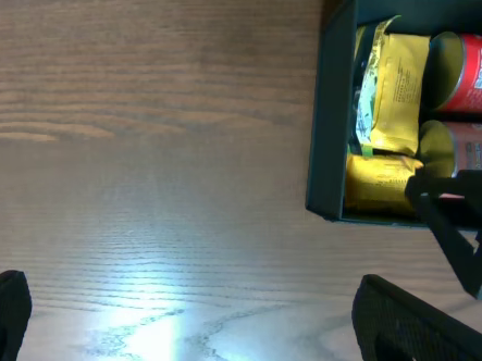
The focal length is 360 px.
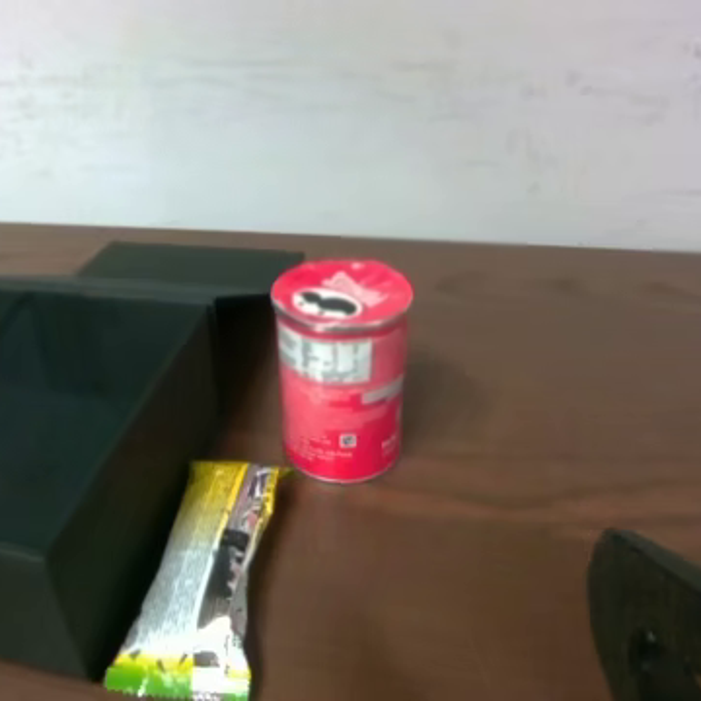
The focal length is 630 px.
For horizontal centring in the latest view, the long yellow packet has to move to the right.
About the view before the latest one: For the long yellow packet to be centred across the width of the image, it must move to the left.
